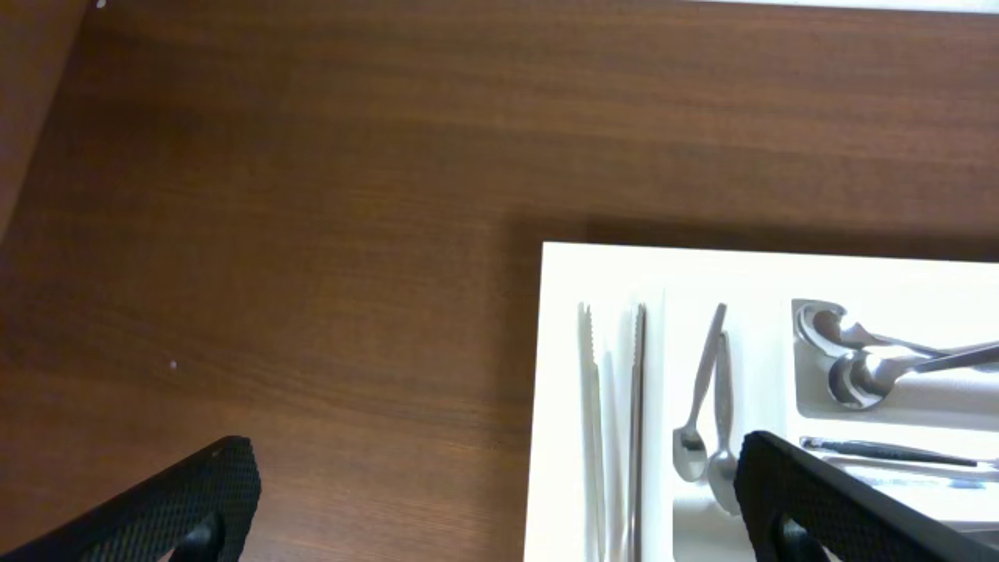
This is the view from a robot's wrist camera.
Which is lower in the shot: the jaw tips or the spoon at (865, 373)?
the jaw tips
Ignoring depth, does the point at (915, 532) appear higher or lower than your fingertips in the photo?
lower
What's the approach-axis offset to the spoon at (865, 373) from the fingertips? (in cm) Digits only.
23.4
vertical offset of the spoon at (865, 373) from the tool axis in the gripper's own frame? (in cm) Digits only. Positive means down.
15.3
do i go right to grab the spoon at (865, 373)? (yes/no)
yes
